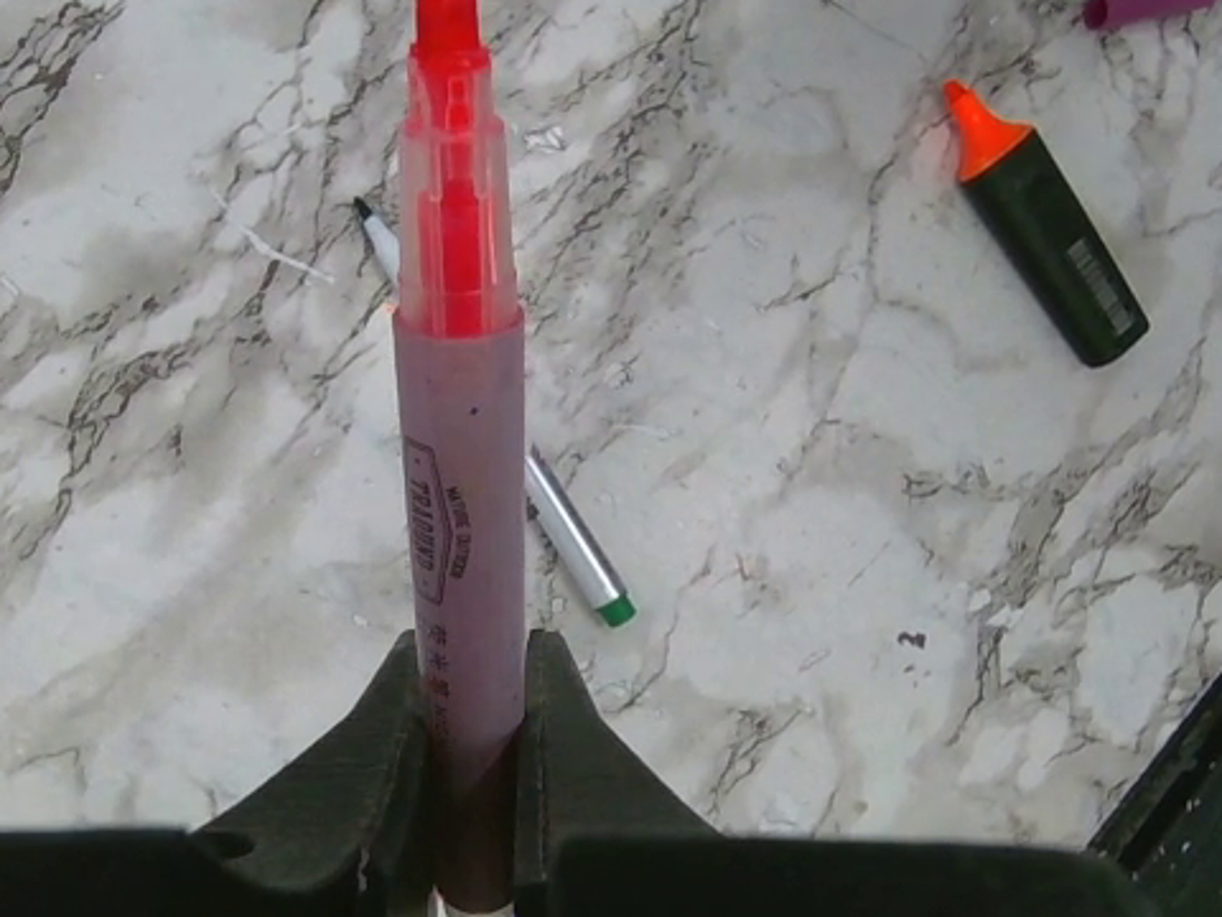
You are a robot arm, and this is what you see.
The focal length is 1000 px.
Is the black marker at (1050, 225) more than 6.2 centimeters in width?
a. Yes
b. No
b

Which of the two, the pink pen at (456, 467) or the black marker at (1050, 225), is further from the camera?
a. the black marker
b. the pink pen
a

Quick check: how far is the black marker at (1050, 225) from the silver-grey pen at (574, 556)?
a. 17.6 centimeters
b. 27.5 centimeters
c. 43.2 centimeters
d. 67.8 centimeters
a

Measure the black marker at (1050, 225) for me, longest side.
a. 23.6 centimeters
b. 15.4 centimeters
c. 10.0 centimeters
c

